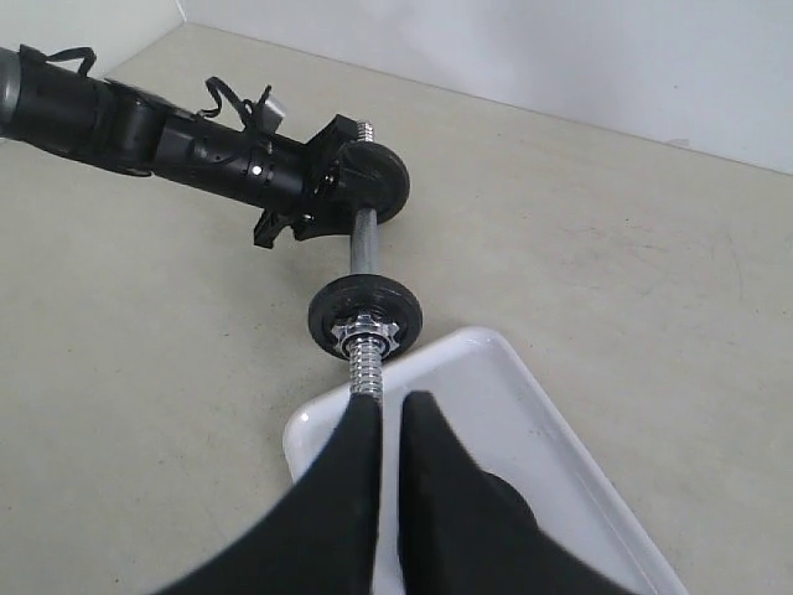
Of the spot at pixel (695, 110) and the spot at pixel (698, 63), the spot at pixel (698, 63) is higher.
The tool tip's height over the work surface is 13 inches.
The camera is 17 inches above the work surface.
